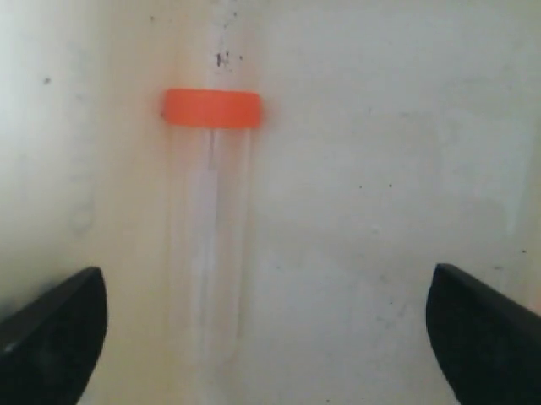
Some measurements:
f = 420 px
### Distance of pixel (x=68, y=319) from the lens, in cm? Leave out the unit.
9

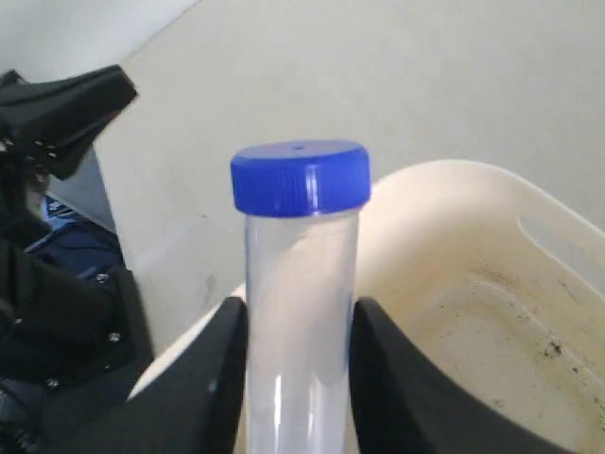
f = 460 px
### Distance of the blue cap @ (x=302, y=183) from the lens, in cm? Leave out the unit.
9

